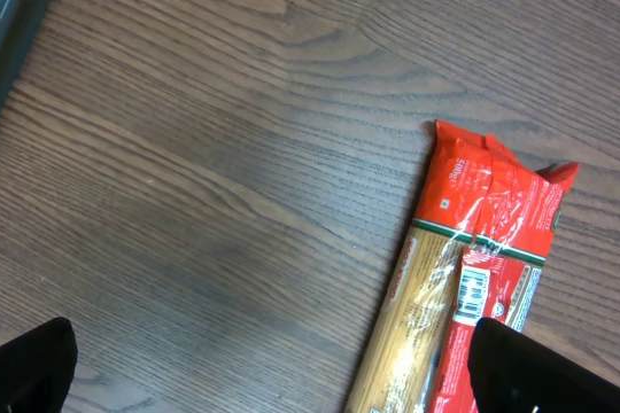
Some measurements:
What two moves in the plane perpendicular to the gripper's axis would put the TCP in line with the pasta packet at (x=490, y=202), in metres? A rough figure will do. right: 0.13 metres and down: 0.02 metres
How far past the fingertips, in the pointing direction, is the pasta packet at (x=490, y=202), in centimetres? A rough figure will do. approx. 12 centimetres
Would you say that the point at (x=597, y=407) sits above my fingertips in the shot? no
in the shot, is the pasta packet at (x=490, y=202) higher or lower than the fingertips higher
